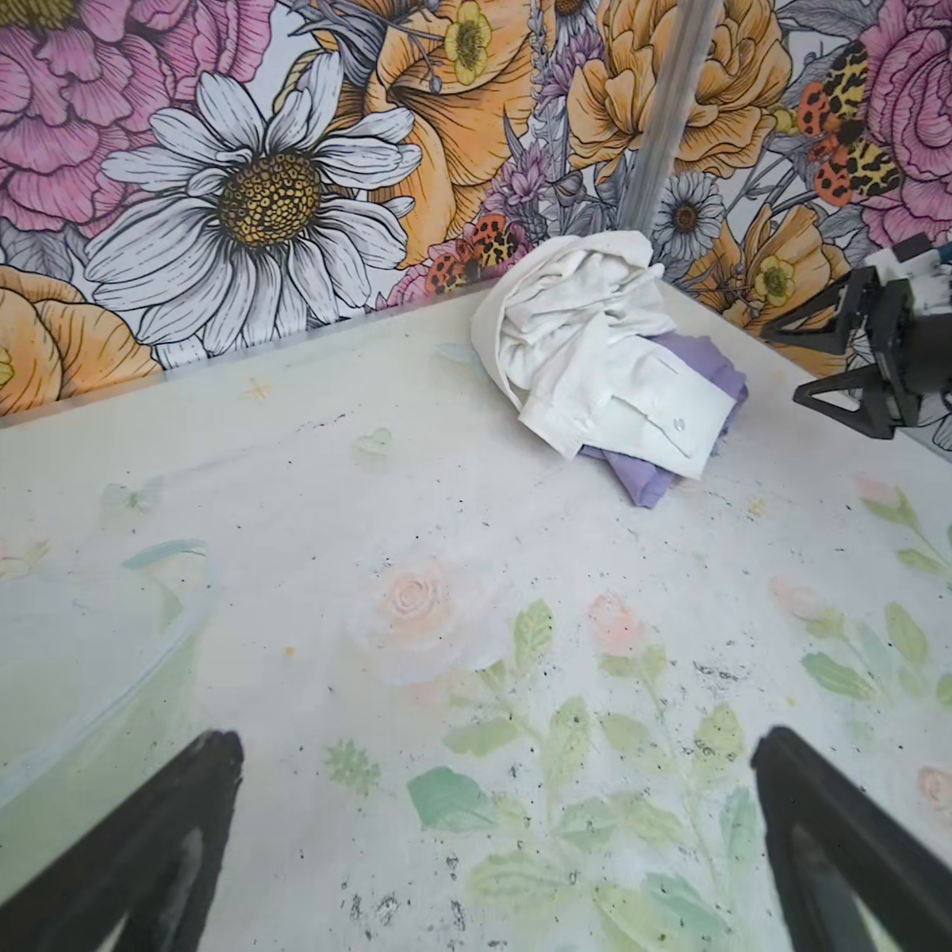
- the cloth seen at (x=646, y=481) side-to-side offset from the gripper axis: 138 millimetres right
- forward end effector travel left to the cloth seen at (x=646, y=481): 359 millimetres
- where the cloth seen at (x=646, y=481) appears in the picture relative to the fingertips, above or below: above
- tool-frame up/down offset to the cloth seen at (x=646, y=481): 144 millimetres down
